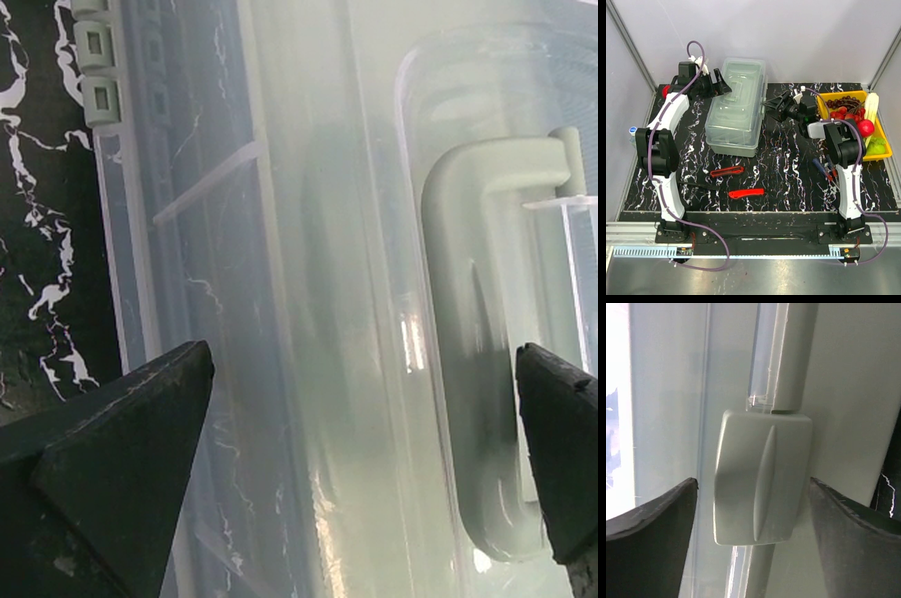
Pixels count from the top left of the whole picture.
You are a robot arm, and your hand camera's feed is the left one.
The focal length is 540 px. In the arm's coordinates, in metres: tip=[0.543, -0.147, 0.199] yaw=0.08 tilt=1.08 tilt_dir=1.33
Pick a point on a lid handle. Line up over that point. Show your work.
Lid handle: at (475, 366)
Spot straight below the gripper: (359, 356)
Error right in the image ≈ 0.028 m
Error up in the image ≈ -0.002 m
Image right, in the arm's axes = (cos(yaw), sin(yaw)) = (cos(0.08), sin(0.08)) = (0.997, 0.080)
Image up, in the arm's axes = (-sin(yaw), cos(yaw)) = (-0.080, 0.997)
Move = error right * image right + error up * image up = 0.028 * (0.997, 0.080) + (-0.002) * (-0.080, 0.997) = (0.028, 0.000) m
New position = tip + move = (0.543, -0.147) + (0.028, 0.000) = (0.571, -0.147) m
Length of the move = sqrt(0.028^2 + 0.000^2) = 0.028 m
Lined up to begin with (within 0.02 m)? 0.028 >= 0.02, so no
